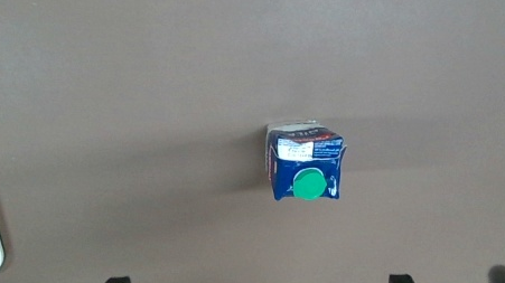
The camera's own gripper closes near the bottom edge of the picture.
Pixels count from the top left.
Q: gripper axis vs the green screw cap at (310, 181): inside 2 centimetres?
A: No
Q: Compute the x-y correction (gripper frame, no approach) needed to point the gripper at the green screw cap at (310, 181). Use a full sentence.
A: The in-plane displacement from the gripper axis to the green screw cap at (310, 181) amounts to 1.4 inches to the right and 1.1 inches down.
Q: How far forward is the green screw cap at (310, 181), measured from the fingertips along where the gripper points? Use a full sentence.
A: The fingertips would draw even with the green screw cap at (310, 181) after a forward move of 10.6 inches.
